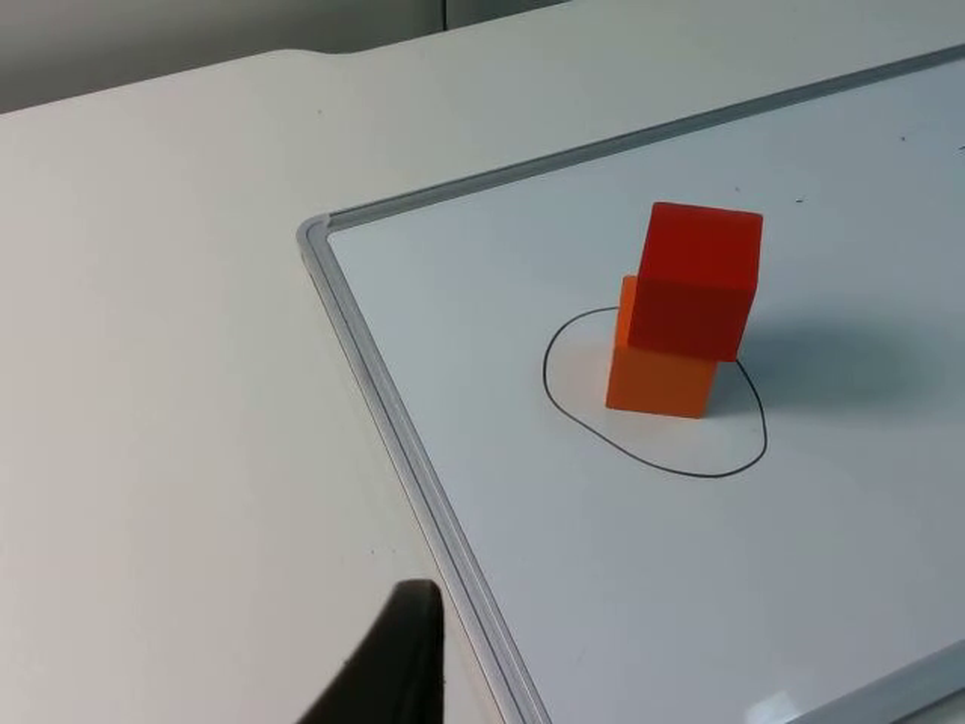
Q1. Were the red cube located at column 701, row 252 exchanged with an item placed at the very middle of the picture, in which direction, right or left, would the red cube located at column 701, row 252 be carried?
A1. left

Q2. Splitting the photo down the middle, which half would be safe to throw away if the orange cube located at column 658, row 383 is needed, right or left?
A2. left

